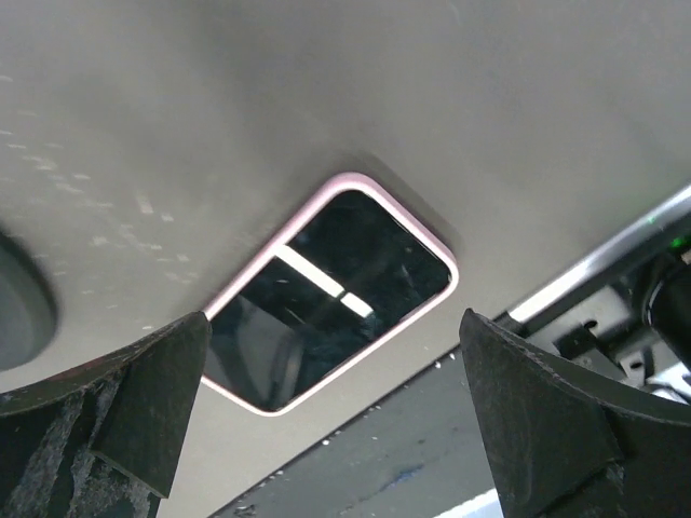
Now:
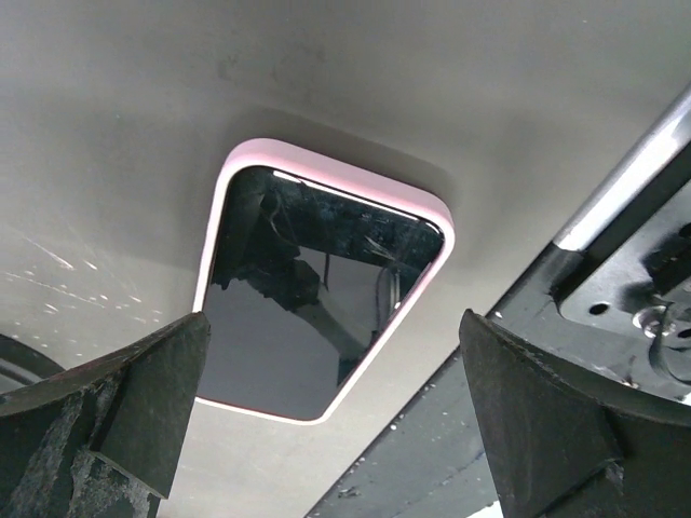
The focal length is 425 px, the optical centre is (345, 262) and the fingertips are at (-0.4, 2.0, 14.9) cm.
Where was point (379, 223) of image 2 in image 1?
[415, 257]
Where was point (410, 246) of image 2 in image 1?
[426, 280]
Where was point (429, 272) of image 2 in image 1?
[429, 303]
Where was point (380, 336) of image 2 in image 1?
[368, 346]
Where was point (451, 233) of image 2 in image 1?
[456, 279]
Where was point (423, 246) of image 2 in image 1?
[434, 283]
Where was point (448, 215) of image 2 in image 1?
[457, 266]
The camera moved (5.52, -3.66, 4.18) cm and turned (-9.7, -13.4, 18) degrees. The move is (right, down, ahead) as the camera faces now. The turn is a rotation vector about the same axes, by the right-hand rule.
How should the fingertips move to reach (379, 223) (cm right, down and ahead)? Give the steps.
In image 1: (415, 257)
Lens distortion: small
With the camera's turn undone = (415, 257) rotated by (9.7, 13.4, -18) degrees = (507, 142)
Disparity in x = 507 - 379 = 128 px
Pixels from centre = 507 - 345 = 162 px
Depth = (focal length * move right - pixels from centre * move ahead) / disparity = (425 * 5.52 - 162 * 4.18) / 128 = (2346 - 677.16) / 128 = 1668.84 / 128 = 13.0 cm
Right of the camera = (x - centre x) * depth / focal length = (379 - 345) * 13.0 / 425 = 1.0 cm
Down from the camera = (y - centre y) * depth / focal length = (223 - 262) * 13.0 / 425 = -1.2 cm
Offset = (right, down, depth) - fingertips = (1.0, -1.2, 13.0) - (-0.4, 2.0, 14.9) = (1.4, -3.2, -1.9) cm
Between the fingers? no
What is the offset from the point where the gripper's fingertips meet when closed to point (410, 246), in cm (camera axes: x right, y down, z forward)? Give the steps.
In image 1: (426, 280)
Lens distortion: small
With the camera's turn undone = (426, 280) rotated by (9.7, 13.4, -18) degrees = (526, 162)
Disparity in x = 526 - 410 = 116 px
Pixels from centre = 526 - 345 = 181 px
Depth = (focal length * move right - pixels from centre * move ahead) / disparity = (425 * 5.52 - 181 * 4.18) / 116 = (2346 - 756.58) / 116 = 1589.42 / 116 = 13.7 cm
Right of the camera = (x - centre x) * depth / focal length = (410 - 345) * 13.7 / 425 = 2.1 cm
Down from the camera = (y - centre y) * depth / focal length = (246 - 262) * 13.7 / 425 = -0.5 cm
Offset = (right, down, depth) - fingertips = (2.1, -0.5, 13.7) - (-0.4, 2.0, 14.9) = (2.5, -2.5, -1.2) cm
Between the fingers? no
